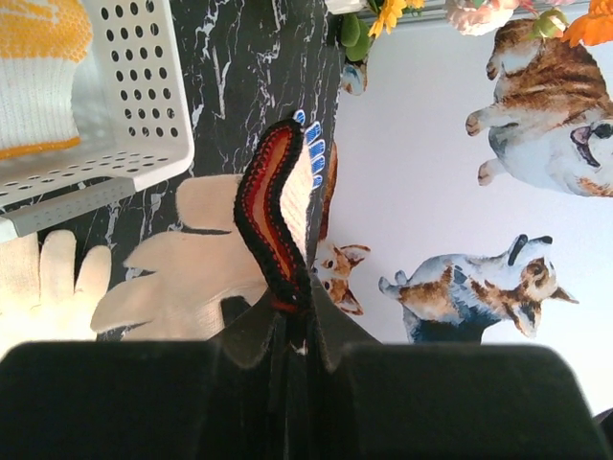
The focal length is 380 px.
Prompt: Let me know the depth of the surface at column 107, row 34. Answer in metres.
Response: 0.290 m

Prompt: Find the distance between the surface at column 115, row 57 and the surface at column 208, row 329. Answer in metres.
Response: 0.256 m

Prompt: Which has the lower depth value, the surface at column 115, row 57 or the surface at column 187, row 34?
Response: the surface at column 115, row 57

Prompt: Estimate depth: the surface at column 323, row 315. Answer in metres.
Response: 0.097 m

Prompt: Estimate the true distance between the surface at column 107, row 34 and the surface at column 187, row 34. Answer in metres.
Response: 0.116 m

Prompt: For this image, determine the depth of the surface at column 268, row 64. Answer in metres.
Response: 0.524 m

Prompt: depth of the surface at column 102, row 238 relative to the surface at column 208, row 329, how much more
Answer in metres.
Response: 0.174 m

